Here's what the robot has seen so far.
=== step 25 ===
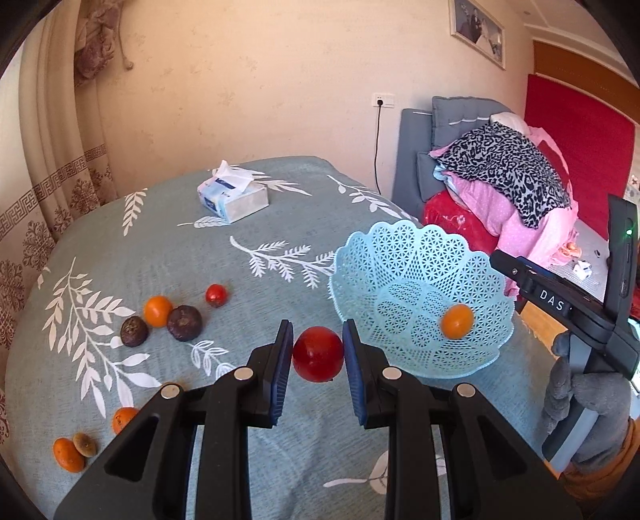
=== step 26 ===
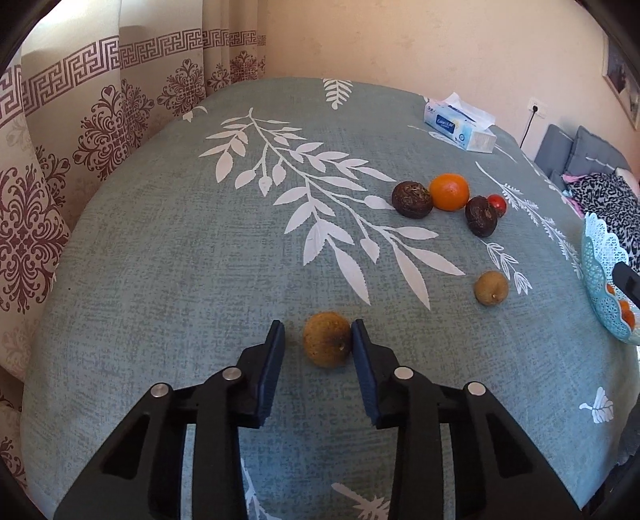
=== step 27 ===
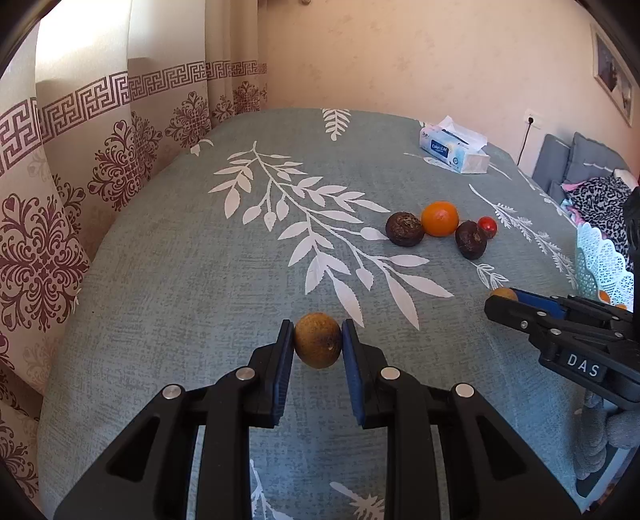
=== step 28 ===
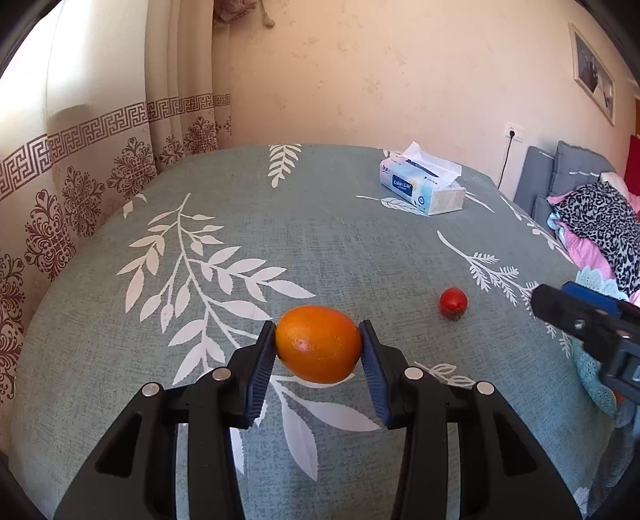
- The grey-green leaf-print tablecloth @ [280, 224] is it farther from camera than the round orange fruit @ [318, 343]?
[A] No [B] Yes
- B
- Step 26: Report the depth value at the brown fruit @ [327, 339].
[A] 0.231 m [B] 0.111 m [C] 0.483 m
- B
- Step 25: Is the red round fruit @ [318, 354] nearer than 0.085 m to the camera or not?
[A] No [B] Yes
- A
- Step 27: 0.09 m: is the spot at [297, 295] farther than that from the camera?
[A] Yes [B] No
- A
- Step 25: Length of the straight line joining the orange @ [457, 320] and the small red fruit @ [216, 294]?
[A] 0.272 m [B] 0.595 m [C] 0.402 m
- A
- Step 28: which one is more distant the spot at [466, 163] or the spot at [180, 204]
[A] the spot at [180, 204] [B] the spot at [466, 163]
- B
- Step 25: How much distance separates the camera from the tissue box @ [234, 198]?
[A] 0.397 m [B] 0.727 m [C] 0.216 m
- A
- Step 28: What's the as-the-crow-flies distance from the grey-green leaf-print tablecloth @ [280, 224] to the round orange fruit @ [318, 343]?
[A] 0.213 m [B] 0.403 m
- A
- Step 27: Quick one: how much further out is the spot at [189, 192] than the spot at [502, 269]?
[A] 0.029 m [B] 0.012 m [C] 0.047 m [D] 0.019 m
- C
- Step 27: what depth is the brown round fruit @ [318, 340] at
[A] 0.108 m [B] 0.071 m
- A
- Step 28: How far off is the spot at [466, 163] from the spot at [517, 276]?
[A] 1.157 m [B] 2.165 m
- A
